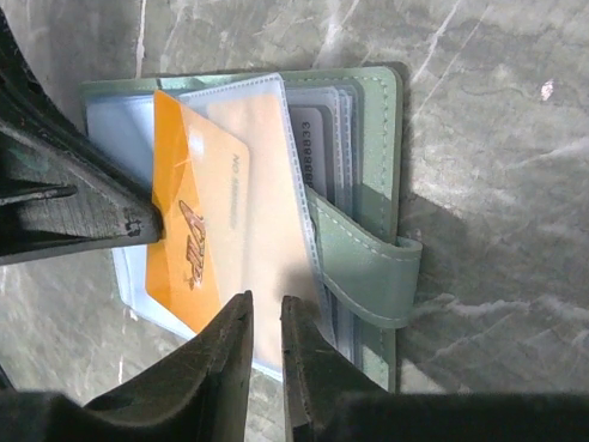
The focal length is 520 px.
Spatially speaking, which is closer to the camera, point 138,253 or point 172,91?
point 172,91

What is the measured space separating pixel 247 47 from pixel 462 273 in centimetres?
9.2

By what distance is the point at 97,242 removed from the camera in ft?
0.642

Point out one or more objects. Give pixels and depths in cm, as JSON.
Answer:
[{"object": "orange credit card", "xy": [188, 213], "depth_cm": 17.8}, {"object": "card holder", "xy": [377, 159], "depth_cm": 13.1}]

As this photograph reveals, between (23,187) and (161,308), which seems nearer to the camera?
(23,187)

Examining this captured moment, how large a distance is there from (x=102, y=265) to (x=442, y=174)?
207 millimetres

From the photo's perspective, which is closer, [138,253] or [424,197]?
[424,197]

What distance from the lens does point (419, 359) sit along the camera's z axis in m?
0.138

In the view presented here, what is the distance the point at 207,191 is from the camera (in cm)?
16.6

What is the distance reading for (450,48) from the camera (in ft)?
0.376

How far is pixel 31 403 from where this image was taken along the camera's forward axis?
3.2 cm

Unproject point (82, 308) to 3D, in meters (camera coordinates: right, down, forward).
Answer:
(-0.129, 0.053, 0.310)

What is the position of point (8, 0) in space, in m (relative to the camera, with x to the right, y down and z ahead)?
(-0.156, -0.120, 0.284)

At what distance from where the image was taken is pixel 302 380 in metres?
0.084

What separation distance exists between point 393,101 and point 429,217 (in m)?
0.029

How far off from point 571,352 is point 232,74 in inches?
4.71

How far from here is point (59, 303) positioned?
0.339 metres

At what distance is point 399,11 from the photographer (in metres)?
0.121
